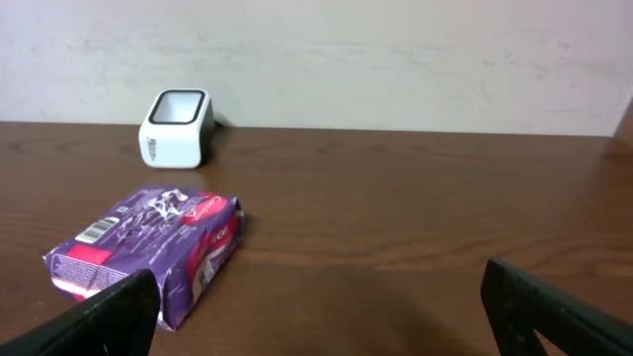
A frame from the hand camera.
In this image, the depth of the spot at (x=151, y=190) is roughly 32.5 centimetres.
The spot at (x=176, y=248) lies at a distance from the spot at (x=151, y=190) of about 9.7 centimetres.
Looking at the spot at (x=358, y=331) and the spot at (x=450, y=162), the one further back is the spot at (x=450, y=162).
Between the spot at (x=176, y=248) and the spot at (x=339, y=232), the one more in the foreground is the spot at (x=176, y=248).
Looking through the camera, the spot at (x=199, y=260) is about 26.8 centimetres away.
The distance from the camera to the spot at (x=112, y=74) is 56.5 centimetres.
